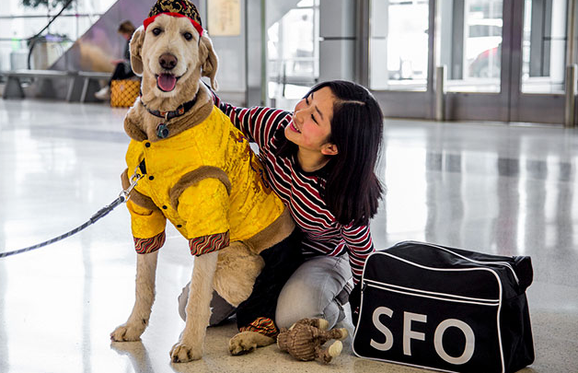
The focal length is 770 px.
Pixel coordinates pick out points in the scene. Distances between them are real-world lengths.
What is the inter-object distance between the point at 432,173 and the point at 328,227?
12.5ft

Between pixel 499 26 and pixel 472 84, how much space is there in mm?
883

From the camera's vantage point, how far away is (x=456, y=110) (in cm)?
1131

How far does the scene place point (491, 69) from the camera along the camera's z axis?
1088cm

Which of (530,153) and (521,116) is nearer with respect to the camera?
(530,153)

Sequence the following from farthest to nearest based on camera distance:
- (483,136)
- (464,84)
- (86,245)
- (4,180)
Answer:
(464,84)
(483,136)
(4,180)
(86,245)

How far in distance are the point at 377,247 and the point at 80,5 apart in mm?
14831

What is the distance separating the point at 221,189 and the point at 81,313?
959mm

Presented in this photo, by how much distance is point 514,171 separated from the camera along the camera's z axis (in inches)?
253

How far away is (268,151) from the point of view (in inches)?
108

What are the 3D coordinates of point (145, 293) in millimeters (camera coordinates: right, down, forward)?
(-481, 359, 2602)

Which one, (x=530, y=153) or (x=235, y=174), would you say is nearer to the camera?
(x=235, y=174)

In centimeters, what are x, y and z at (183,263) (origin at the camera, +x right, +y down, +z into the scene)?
(-51, 37, 372)

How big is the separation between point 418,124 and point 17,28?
1488 cm

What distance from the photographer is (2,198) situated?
5306 millimetres

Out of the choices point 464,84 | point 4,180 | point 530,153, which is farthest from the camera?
point 464,84

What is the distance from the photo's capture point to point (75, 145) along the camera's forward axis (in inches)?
322

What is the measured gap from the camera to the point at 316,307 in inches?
103

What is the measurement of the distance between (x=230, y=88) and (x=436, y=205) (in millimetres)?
7536

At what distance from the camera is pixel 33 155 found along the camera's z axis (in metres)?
7.48

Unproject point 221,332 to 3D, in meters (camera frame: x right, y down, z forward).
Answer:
(-0.24, 0.52, 2.78)

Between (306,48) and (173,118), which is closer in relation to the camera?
(173,118)

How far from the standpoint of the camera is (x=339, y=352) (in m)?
2.43
